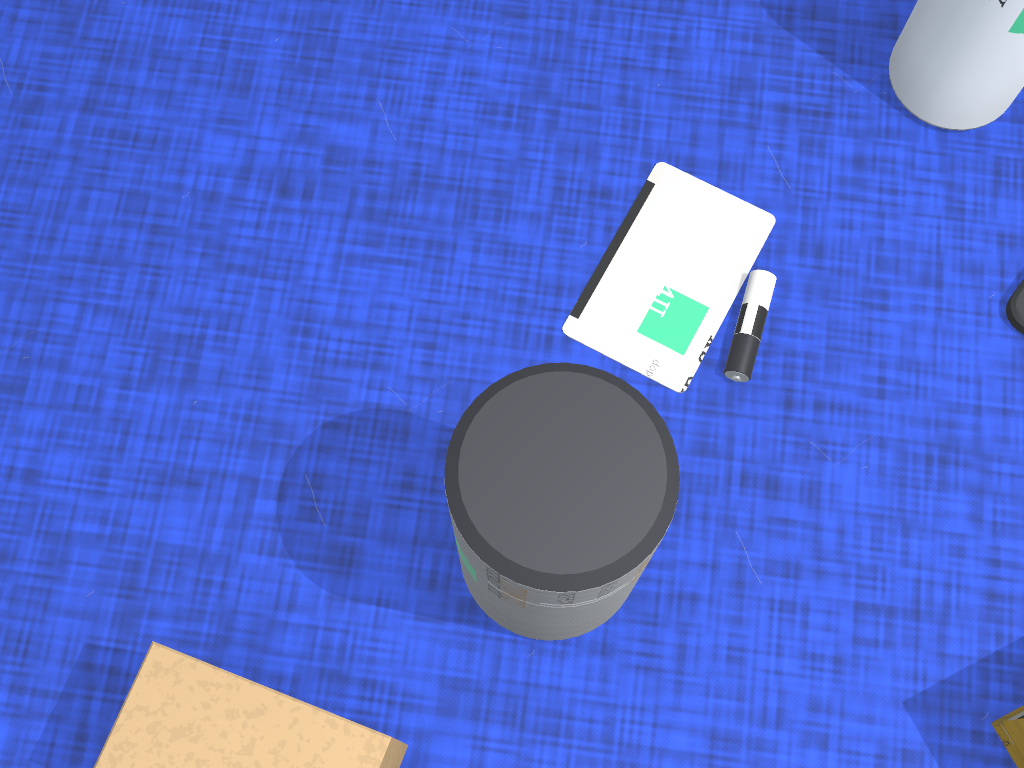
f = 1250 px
In this picture, how far from the camera is the can @ (558, 496)?
Depth: 34.4 cm.
Is the point at (399, 744) farther from the camera than the card @ (669, 276)? (Y/N)
N
The point at (617, 582) — depth?
The camera is 34.8 cm from the point at (617, 582).
Tell me: the battery @ (750, 326) or the point at (638, 434), which is nearer the camera?
Closer: the point at (638, 434)
What's the straight distance from the card @ (669, 276) over to the battery @ (750, 326)?
It's about 3.9 cm.
what depth is the point at (458, 137) at
Somewhere near 51.6 cm.
Tell me how far into the scene the point at (629, 313) sits, measured from the camera.
About 49.1 cm from the camera.
